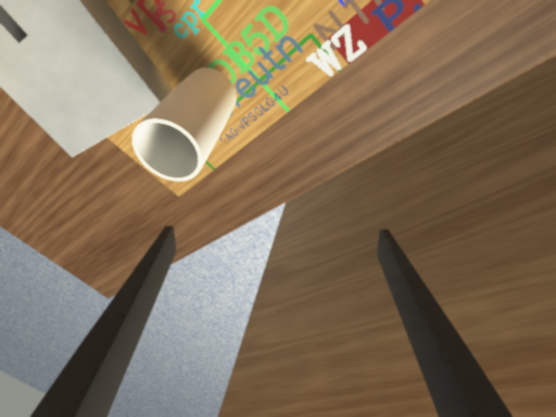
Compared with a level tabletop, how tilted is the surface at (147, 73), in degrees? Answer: 90
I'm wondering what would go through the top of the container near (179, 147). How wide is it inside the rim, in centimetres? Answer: 4.1
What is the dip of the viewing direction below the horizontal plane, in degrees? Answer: 46
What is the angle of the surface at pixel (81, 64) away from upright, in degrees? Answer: 90
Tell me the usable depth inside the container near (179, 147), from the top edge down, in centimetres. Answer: 7.9
